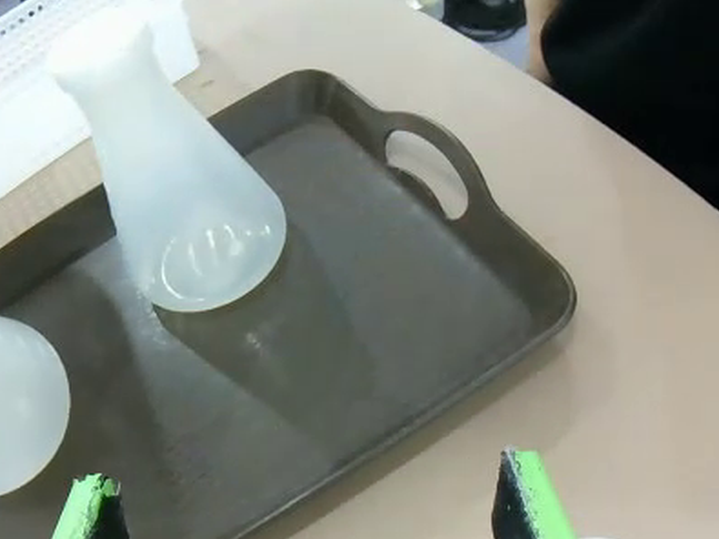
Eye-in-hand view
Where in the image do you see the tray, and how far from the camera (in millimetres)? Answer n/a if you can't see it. (441, 294), 368 millimetres
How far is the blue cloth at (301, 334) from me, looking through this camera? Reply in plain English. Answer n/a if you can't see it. n/a
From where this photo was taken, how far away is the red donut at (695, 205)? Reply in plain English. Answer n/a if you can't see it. n/a
